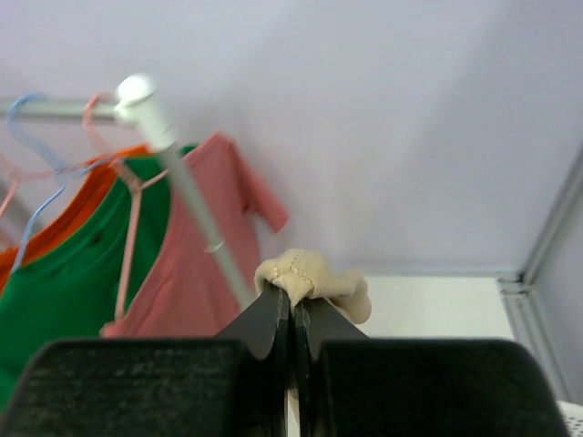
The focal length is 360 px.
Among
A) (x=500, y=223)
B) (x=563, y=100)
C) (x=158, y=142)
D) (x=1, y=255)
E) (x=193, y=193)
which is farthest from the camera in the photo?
(x=500, y=223)

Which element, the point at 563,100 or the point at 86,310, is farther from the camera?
the point at 563,100

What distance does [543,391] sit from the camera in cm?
3.1

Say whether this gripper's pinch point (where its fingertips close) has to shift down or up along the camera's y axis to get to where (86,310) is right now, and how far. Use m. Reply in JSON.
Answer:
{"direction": "down", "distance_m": 0.098}

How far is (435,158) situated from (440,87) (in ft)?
0.429

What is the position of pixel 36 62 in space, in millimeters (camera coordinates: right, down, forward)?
(-431, -267, 588)

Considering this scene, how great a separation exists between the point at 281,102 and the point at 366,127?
0.488ft

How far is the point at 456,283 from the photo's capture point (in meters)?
0.797

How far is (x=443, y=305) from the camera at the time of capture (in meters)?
0.764

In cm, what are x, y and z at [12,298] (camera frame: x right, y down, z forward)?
(-31.8, 8.5, 39.6)

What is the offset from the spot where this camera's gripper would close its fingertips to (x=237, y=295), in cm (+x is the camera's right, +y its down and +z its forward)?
(-8.0, 8.4, 35.8)

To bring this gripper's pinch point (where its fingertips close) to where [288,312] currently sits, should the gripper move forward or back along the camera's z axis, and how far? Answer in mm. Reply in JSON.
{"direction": "back", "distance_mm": 57}

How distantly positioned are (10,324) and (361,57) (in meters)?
0.565

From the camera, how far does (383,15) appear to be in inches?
18.88

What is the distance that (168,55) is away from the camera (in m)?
0.553

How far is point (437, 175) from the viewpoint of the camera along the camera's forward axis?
65.0cm

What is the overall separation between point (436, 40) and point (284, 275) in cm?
50.3

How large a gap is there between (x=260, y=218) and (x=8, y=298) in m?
0.473

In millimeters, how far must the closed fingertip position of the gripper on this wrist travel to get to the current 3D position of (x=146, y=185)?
408

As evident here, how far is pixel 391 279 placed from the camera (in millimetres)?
831

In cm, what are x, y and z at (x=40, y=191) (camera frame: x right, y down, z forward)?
(-59.2, -7.2, 82.0)

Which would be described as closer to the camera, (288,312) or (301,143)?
(288,312)

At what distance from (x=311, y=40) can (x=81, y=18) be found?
1.136ft

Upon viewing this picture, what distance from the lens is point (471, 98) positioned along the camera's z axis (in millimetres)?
544

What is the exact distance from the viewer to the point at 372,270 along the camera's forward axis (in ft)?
2.807

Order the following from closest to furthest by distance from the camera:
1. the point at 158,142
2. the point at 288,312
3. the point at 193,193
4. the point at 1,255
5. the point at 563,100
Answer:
the point at 288,312 < the point at 158,142 < the point at 193,193 < the point at 1,255 < the point at 563,100

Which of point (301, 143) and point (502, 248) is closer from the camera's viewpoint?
point (301, 143)
